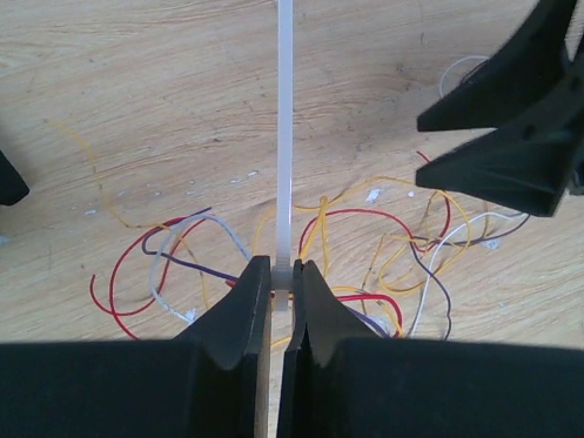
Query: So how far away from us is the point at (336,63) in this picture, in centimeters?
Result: around 42.5 cm
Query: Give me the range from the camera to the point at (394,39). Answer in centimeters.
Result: around 44.2 cm
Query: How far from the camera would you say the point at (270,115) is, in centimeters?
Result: around 40.0 cm
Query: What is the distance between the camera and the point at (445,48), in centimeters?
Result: around 45.0 cm
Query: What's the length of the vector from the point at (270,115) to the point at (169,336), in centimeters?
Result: around 20.1 cm
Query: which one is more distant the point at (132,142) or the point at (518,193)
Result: the point at (132,142)
